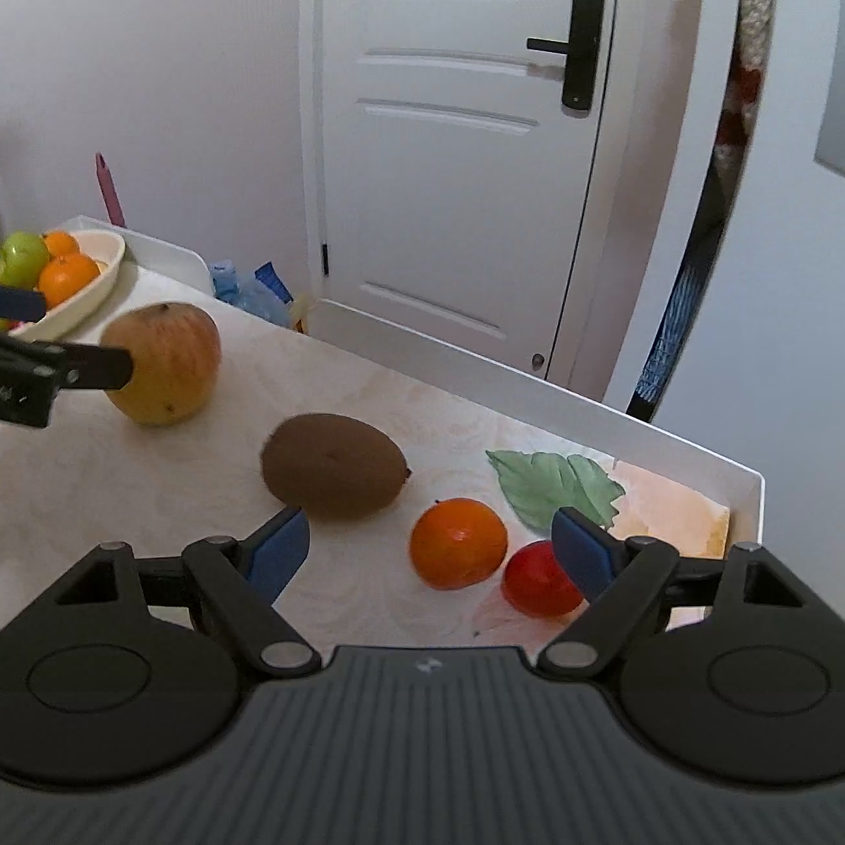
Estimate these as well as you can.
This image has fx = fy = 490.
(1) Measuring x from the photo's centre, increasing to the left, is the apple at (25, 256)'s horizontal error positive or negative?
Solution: Positive.
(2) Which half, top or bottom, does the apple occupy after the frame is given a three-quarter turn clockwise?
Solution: Bottom.
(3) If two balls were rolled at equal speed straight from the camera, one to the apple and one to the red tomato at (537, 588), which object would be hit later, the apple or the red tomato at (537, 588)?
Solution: The apple.
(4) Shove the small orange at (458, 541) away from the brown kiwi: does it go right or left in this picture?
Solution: Right.
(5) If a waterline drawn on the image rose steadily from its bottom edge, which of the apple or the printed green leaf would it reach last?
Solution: The apple.
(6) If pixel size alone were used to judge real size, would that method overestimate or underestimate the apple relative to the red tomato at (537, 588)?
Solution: Underestimate.
